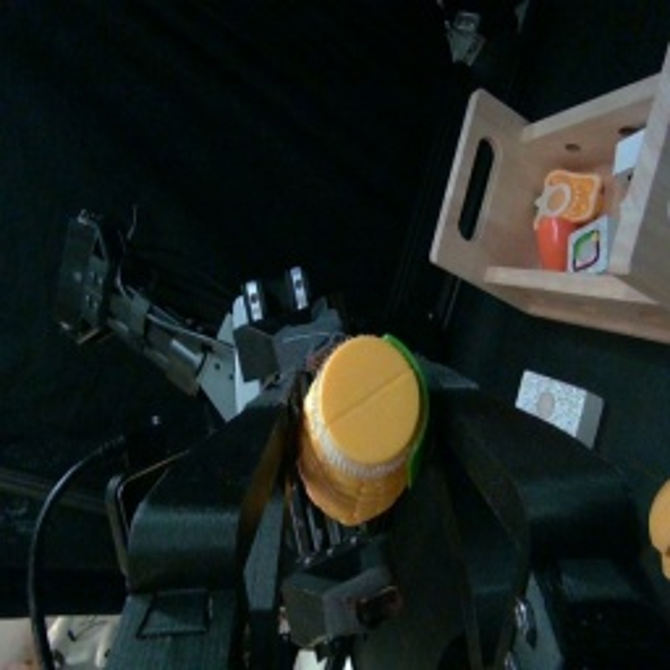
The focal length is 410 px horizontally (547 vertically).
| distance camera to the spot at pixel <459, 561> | 10.6 cm |
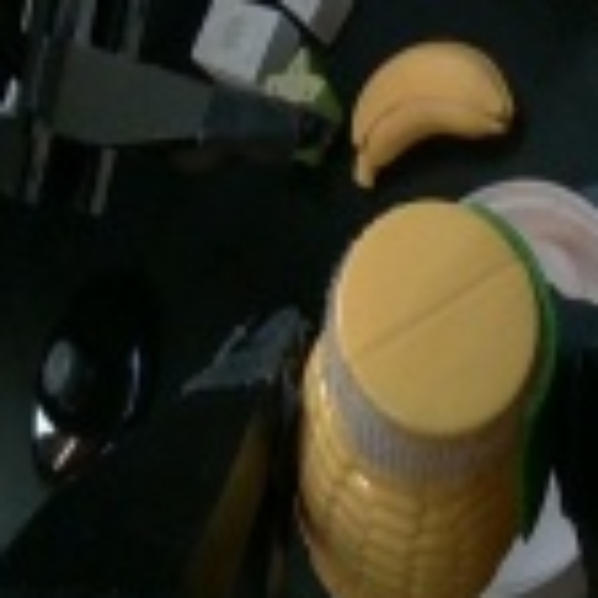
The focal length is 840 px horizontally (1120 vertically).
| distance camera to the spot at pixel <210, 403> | 10.9 cm |
